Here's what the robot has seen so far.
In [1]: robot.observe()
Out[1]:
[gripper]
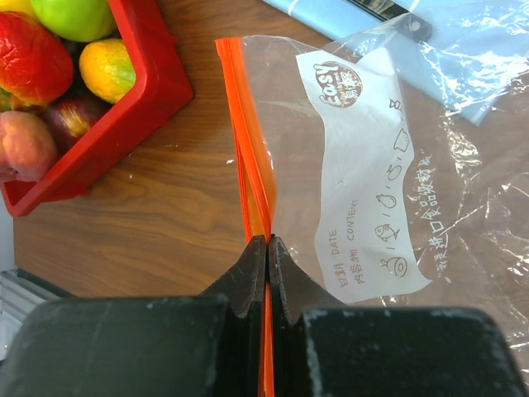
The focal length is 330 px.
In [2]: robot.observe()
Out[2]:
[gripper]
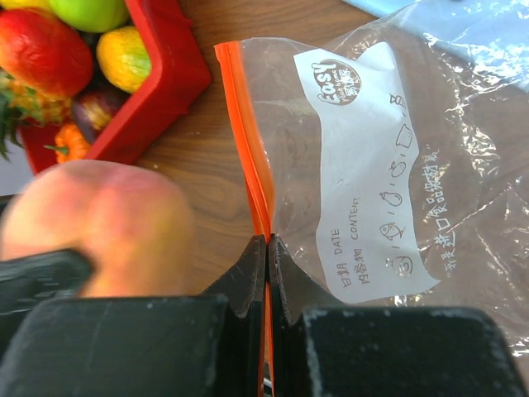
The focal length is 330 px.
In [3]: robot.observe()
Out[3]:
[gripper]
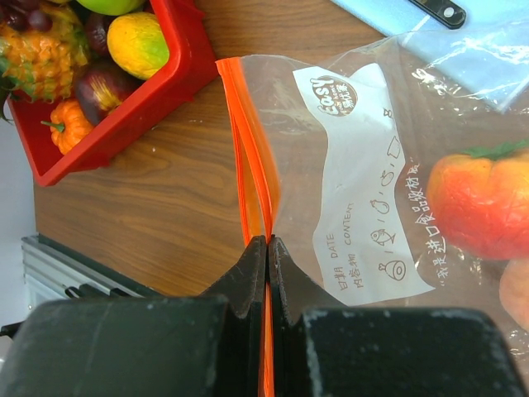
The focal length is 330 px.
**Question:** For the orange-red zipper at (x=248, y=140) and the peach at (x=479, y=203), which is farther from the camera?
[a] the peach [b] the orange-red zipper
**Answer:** a

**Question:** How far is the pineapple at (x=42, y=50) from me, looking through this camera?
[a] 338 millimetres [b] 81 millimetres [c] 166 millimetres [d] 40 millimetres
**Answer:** a

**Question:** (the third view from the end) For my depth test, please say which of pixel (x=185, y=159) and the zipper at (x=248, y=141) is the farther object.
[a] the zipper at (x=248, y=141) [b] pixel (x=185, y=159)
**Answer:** b

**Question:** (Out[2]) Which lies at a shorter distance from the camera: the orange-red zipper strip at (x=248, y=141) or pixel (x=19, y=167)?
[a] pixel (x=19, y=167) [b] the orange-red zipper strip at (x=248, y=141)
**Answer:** b

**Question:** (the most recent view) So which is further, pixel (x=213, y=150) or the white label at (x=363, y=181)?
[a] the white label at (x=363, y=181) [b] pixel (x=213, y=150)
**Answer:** b

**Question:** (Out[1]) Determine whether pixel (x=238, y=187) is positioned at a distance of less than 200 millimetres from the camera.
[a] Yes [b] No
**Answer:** b

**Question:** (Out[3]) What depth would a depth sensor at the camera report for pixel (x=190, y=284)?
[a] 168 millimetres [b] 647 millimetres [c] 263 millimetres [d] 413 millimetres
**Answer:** d

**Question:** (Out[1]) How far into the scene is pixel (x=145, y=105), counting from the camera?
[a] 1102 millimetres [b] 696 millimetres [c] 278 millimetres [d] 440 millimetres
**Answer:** c

